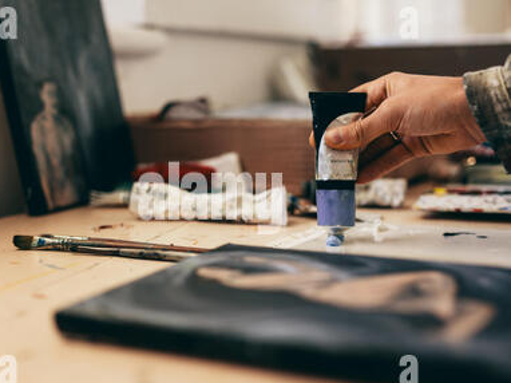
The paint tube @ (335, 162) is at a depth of 94.7 cm.
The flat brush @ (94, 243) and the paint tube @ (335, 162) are 23.7 cm apart.
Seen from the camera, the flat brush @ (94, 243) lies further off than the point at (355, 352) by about 27.9 cm.
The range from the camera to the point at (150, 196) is 113.2 cm.
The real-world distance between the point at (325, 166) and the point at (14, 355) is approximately 36.6 cm.
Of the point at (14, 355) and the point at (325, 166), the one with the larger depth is the point at (325, 166).
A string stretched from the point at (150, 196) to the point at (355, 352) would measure 49.8 cm.
